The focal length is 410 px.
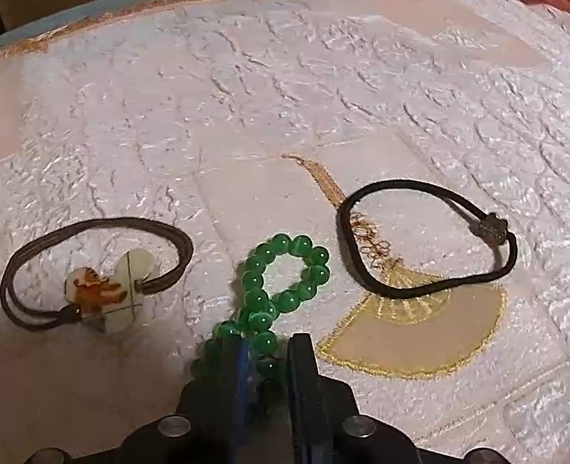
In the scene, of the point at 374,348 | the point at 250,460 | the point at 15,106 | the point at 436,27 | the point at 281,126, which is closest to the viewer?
the point at 250,460

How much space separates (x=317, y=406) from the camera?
86mm

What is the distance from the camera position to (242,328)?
0.129 meters

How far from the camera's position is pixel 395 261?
14.8cm

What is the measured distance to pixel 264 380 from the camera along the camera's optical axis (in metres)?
0.120

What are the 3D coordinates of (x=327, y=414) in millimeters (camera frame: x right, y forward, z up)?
(10, 84, -40)

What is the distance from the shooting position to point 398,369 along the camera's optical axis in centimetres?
12.2

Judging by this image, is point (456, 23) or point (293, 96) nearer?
point (293, 96)

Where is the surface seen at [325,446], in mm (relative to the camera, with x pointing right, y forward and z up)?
(8, 74, -42)

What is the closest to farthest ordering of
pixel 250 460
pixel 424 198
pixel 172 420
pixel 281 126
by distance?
pixel 172 420, pixel 250 460, pixel 424 198, pixel 281 126

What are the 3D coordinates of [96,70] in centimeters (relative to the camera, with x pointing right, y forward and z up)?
(-12.5, 24.0, 10.9)

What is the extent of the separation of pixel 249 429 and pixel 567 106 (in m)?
0.269

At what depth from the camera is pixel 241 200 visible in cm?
16.6

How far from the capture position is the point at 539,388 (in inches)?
4.51

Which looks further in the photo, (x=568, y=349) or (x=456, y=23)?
(x=456, y=23)

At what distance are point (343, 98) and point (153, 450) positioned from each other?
0.624 feet

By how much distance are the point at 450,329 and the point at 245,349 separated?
70 mm

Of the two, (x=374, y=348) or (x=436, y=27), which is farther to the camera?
(x=436, y=27)

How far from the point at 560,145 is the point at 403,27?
144 mm

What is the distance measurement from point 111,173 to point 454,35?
10.11 inches

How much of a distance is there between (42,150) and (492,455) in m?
0.230

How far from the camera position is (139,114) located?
0.675ft

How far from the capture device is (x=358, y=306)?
13.7cm
